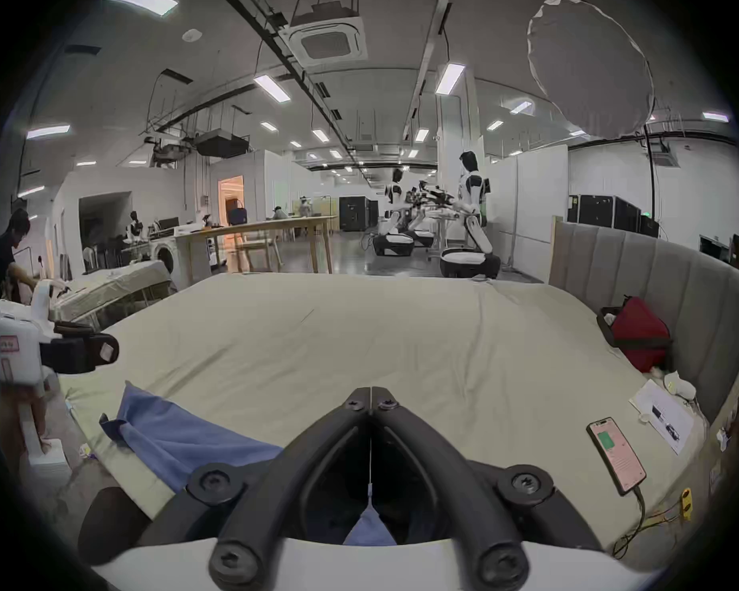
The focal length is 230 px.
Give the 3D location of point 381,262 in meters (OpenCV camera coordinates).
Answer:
(0.188, -0.542, 3.651)

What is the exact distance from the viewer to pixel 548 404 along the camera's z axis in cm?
30.2

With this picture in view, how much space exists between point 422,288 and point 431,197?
207.8 cm

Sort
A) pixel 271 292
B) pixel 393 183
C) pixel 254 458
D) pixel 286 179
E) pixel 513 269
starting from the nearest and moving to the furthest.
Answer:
pixel 254 458, pixel 271 292, pixel 513 269, pixel 393 183, pixel 286 179

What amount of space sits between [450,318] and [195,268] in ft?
9.366

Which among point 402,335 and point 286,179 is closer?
point 402,335

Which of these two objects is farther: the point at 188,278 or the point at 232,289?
the point at 188,278

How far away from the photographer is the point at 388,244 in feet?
12.264

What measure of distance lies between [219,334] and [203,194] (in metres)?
8.098

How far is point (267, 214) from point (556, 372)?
295.34 inches

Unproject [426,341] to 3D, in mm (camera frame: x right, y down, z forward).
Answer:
(141, 115, 544)

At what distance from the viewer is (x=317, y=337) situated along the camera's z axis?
569mm

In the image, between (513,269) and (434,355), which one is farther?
(513,269)

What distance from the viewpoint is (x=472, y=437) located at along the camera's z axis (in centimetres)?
27.7

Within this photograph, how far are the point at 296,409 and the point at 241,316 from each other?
1.557ft

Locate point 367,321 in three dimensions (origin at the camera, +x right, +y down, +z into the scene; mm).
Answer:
(-6, 76, 653)

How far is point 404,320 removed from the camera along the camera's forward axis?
0.657 meters

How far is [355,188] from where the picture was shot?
7.592 m

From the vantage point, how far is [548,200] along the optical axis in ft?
6.601

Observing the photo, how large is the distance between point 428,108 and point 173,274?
7.708 metres

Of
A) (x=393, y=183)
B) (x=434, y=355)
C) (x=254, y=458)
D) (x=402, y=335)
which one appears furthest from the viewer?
(x=393, y=183)

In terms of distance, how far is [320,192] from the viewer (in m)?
7.605

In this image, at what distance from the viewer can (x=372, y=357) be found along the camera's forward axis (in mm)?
486
